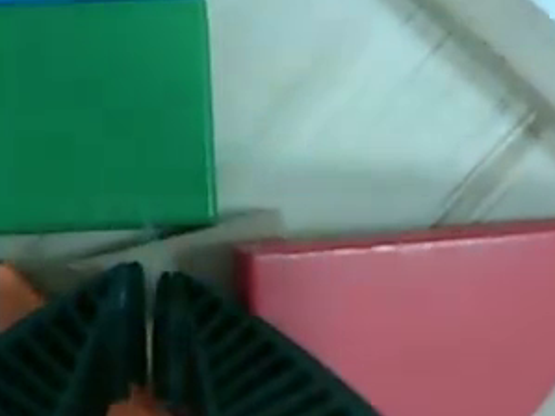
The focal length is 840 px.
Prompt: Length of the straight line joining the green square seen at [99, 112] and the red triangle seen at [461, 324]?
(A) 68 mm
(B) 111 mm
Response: A

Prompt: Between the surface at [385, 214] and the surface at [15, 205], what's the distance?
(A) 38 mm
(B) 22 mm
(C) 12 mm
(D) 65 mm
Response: D

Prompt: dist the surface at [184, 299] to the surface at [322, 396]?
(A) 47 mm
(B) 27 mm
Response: B

